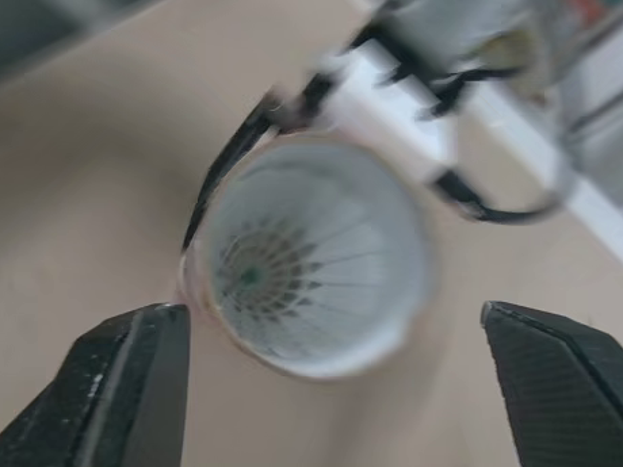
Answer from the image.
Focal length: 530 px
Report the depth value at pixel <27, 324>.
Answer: Along the camera's viewing axis, pixel <27, 324> is 20.4 cm out.
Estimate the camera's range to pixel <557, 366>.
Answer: The z-distance from the camera to pixel <557, 366> is 7.7 cm.
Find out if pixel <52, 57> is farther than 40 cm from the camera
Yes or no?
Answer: no
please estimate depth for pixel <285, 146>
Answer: In camera coordinates, pixel <285, 146> has a depth of 19.1 cm.
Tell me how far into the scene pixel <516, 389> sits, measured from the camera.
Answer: In this image, the depth of pixel <516, 389> is roughly 9.1 cm.
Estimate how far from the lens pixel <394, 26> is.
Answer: Judging by eye, pixel <394, 26> is 23.0 cm from the camera.
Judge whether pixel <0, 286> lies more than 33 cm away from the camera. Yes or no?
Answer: no
